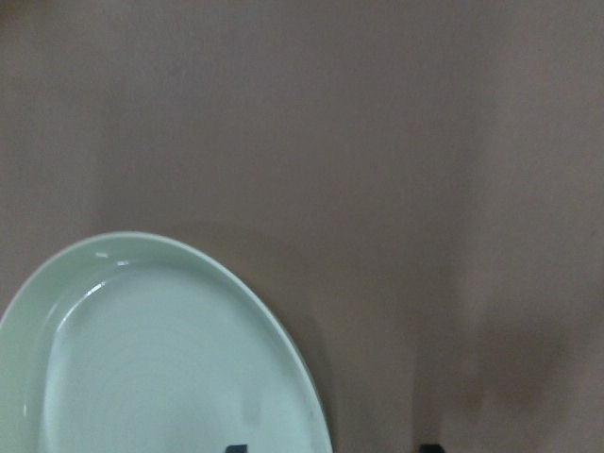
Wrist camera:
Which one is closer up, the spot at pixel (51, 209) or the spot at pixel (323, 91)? spot at pixel (323, 91)
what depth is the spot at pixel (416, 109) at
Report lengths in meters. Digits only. 0.162
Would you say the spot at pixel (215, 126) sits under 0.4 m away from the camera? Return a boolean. true
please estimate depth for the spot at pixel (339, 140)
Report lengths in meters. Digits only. 0.172
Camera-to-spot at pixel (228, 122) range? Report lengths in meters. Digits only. 0.189
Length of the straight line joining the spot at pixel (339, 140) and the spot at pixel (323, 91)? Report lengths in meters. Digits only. 0.021
